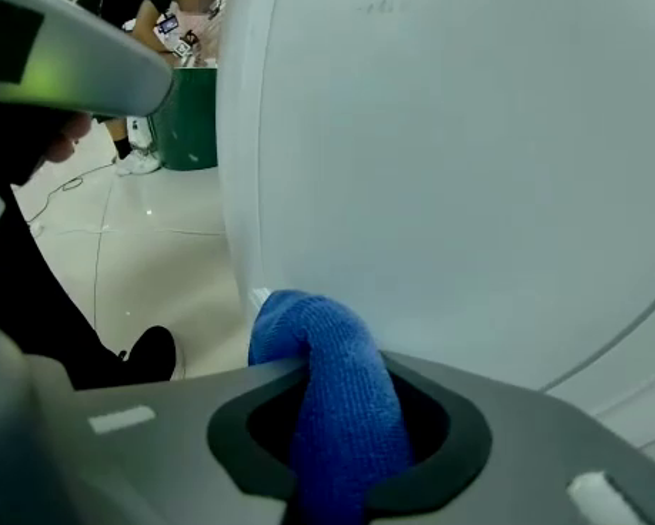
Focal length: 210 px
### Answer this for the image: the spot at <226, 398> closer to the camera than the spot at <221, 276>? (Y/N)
Y.

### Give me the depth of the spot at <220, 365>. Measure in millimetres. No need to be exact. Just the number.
397

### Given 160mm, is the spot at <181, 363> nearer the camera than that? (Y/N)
N.

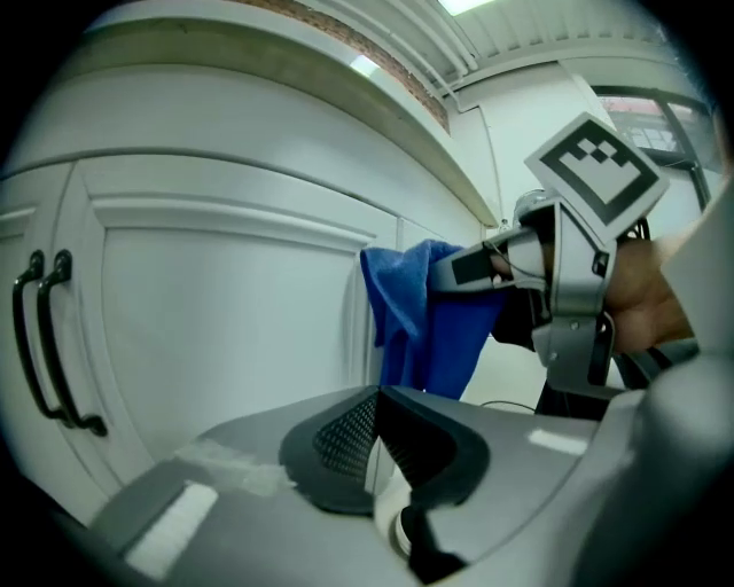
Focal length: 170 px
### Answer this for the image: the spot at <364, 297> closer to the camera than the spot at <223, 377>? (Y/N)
N.

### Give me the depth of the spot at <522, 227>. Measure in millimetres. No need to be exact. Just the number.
80

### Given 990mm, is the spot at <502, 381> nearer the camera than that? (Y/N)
Y.

